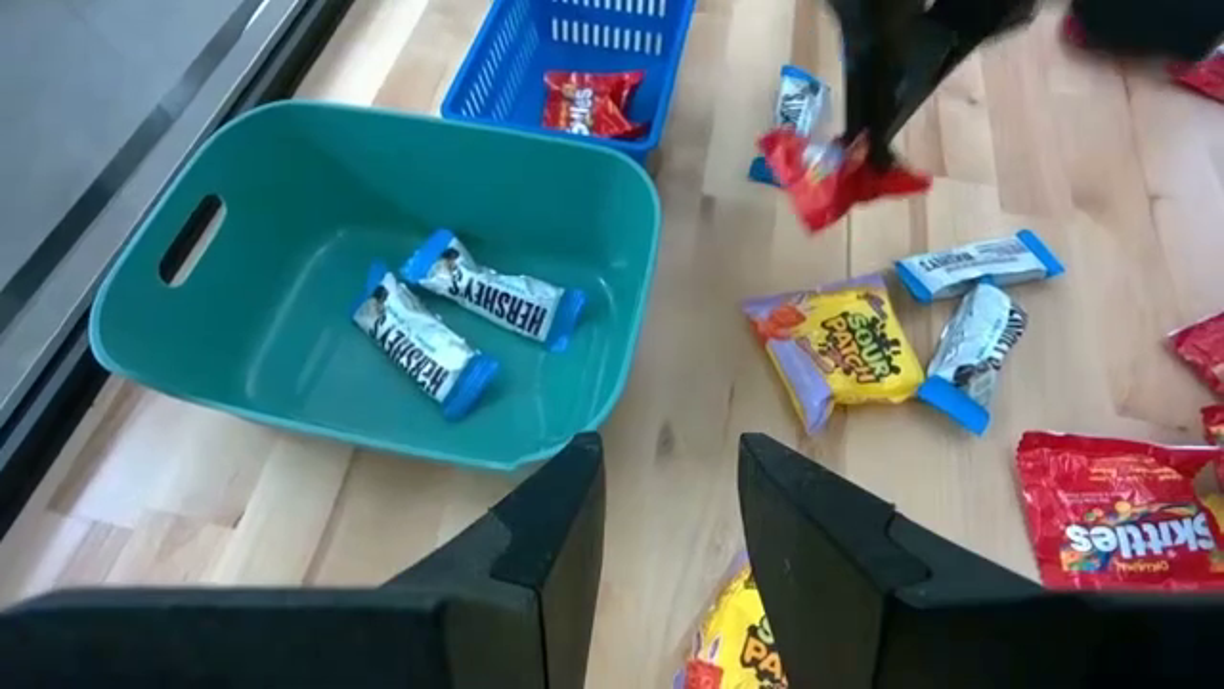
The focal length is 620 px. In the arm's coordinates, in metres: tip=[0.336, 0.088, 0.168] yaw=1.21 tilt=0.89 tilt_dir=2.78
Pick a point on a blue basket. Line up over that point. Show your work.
Blue basket: pixel (572, 39)
Going straight down, the gripper lands at: (643, 610)
Gap right in the picture ≈ -0.040 m
Gap up in the picture ≈ 0.352 m
Picture right, in the arm's axes = (cos(yaw), sin(yaw)) = (cos(1.21), sin(1.21)) = (0.353, 0.936)
Picture up, in the arm's axes = (-sin(yaw), cos(yaw)) = (-0.936, 0.353)
Move = gap right × picture right + gap up × picture up = -0.040 × (0.353, 0.936) + 0.352 × (-0.936, 0.353) = (-0.344, 0.087) m
New position = tip + move = (0.336, 0.088) + (-0.344, 0.087) = (-0.008, 0.175) m
Distance to move = √((-0.344)² + 0.087²) = 0.355 m
Lined up before the move (within 0.02 m)? 0.355 ≥ 0.02, so no
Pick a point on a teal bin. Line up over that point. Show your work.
Teal bin: pixel (383, 133)
Going straight down, the gripper lands at: (643, 610)
Gap right in the picture ≈ -0.118 m
Gap up in the picture ≈ 0.195 m
Picture right, in the arm's axes = (cos(yaw), sin(yaw)) = (cos(1.21), sin(1.21)) = (0.353, 0.936)
Picture up, in the arm's axes = (-sin(yaw), cos(yaw)) = (-0.936, 0.353)
Move = gap right × picture right + gap up × picture up = -0.118 × (0.353, 0.936) + 0.195 × (-0.936, 0.353) = (-0.224, -0.042) m
New position = tip + move = (0.336, 0.088) + (-0.224, -0.042) = (0.112, 0.046) m
Distance to move = √((-0.224)² + (-0.042)²) = 0.228 m
Lined up before the move (within 0.02 m)? 0.228 ≥ 0.02, so no
